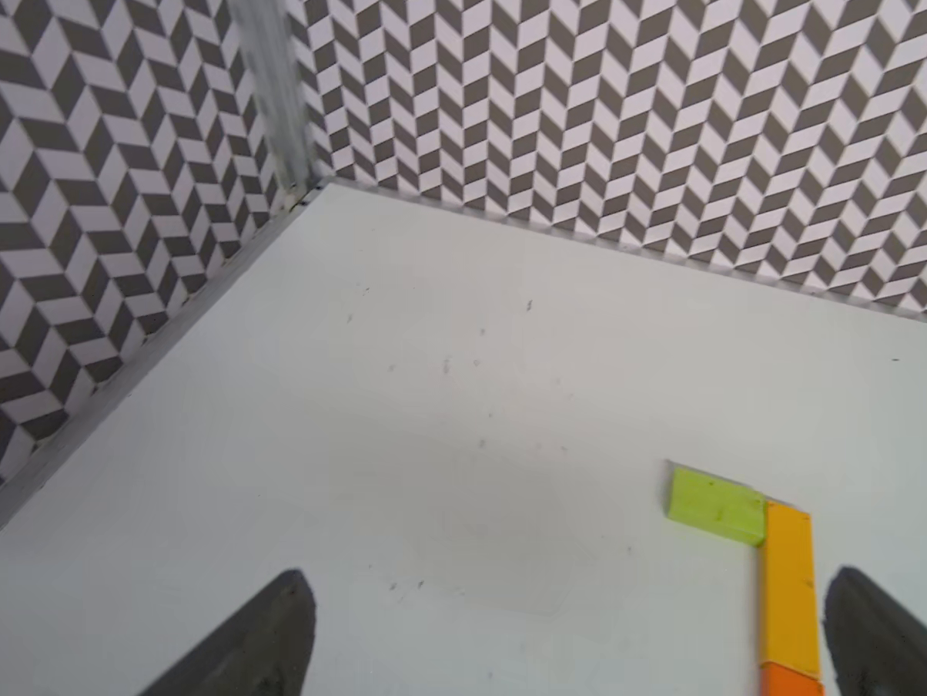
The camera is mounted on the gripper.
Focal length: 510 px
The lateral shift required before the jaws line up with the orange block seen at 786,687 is 5.0 inches right.
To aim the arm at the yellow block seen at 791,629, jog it 5.5 inches right and 8.0 inches down.
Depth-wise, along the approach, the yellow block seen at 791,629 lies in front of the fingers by 4.5 inches.
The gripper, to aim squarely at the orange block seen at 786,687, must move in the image down.
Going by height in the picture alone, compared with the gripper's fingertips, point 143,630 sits lower.
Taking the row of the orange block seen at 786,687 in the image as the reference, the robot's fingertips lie above it.
